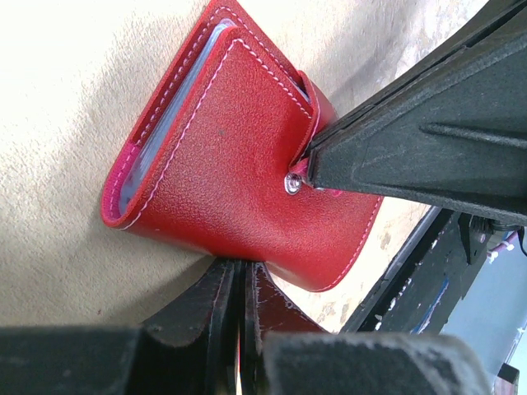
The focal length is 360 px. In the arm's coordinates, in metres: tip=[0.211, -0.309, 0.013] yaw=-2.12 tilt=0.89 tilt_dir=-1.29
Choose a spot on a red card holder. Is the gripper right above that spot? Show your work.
Red card holder: pixel (212, 203)
Spot straight below the gripper: (234, 253)
Error right in the picture ~ -0.027 m
Error up in the picture ~ 0.032 m
Picture right, in the arm's axes = (cos(yaw), sin(yaw)) = (cos(-2.12), sin(-2.12)) = (-0.522, -0.853)
Picture up, in the arm's axes = (-sin(yaw), cos(yaw)) = (0.853, -0.522)
Move = error right * picture right + error up * picture up = -0.027 * (-0.522, -0.853) + 0.032 * (0.853, -0.522) = (0.041, 0.006) m
Goal = tip + move = (0.211, -0.309) + (0.041, 0.006) = (0.252, -0.303) m
Distance to move = sqrt(0.041**2 + 0.006**2) = 0.041 m
Lined up (within 0.02 m)? 0.041 >= 0.02, so no
